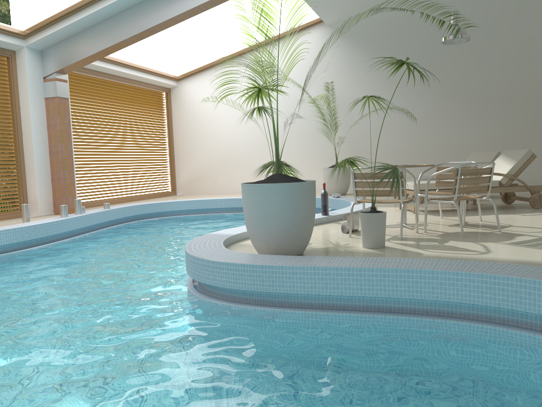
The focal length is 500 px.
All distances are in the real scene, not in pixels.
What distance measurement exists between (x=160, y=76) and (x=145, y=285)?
9552mm

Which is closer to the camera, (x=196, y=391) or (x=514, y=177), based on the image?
(x=196, y=391)

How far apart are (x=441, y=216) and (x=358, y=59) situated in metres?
6.74

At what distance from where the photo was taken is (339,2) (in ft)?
36.1

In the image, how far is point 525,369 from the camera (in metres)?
2.47

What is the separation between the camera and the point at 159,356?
282 centimetres

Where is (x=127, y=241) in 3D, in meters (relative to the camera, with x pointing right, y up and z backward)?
(-2.12, -0.57, -7.31)

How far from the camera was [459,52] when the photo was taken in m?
11.4

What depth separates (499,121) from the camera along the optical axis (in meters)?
11.3

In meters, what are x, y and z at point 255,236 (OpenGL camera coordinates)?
(-0.13, -0.28, -4.23)

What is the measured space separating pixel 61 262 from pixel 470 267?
4.63 m

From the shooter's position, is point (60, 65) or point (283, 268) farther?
point (60, 65)

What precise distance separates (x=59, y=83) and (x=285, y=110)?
18.6 ft

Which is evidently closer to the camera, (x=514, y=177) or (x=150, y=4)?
(x=514, y=177)

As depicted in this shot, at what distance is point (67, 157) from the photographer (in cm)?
940

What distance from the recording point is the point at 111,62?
36.3 feet

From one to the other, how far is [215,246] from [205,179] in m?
9.49

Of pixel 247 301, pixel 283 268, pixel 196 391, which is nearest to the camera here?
pixel 196 391

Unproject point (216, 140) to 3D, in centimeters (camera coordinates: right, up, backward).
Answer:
(-148, 171, -1362)

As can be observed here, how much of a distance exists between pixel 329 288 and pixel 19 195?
296 inches

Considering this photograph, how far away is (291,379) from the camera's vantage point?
2.46 metres

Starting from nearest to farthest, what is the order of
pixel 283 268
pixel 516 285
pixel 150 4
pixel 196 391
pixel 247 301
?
pixel 196 391, pixel 516 285, pixel 283 268, pixel 247 301, pixel 150 4

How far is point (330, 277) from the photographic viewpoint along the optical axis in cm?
347
